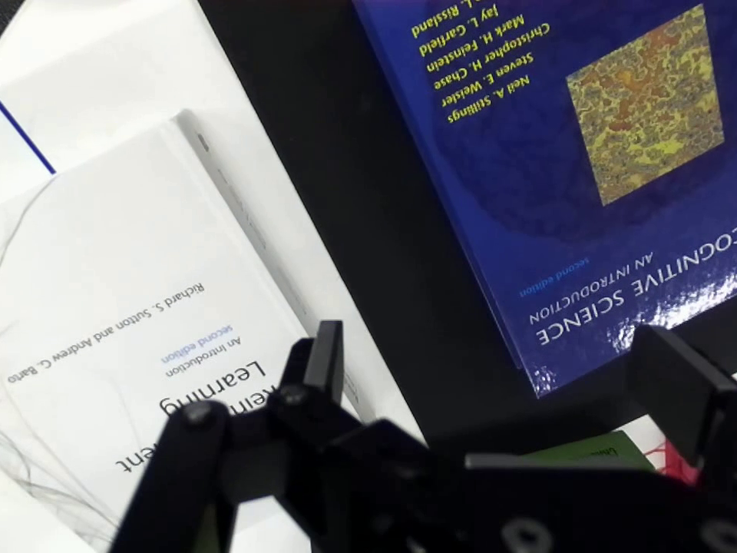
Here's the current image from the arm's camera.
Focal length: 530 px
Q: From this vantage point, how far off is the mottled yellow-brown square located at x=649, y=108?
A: 26.5 cm
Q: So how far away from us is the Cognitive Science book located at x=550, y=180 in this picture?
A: 27.2 cm
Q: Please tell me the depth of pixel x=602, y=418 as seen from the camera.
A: 40.0 cm
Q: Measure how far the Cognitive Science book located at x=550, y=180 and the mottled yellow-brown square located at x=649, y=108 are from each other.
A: 6.1 cm
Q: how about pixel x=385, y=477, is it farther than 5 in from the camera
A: No
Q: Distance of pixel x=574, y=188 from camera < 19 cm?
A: No
